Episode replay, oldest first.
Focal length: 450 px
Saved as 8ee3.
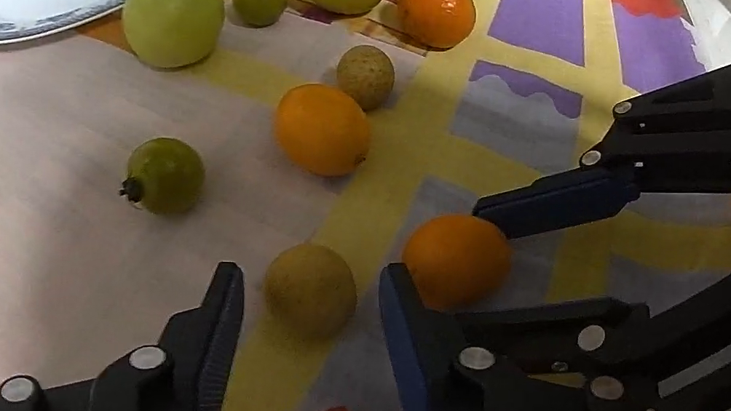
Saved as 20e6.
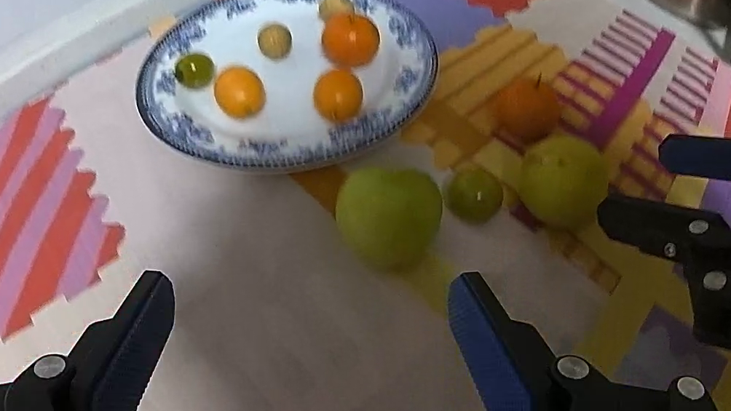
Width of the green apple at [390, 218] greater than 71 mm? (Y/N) N.
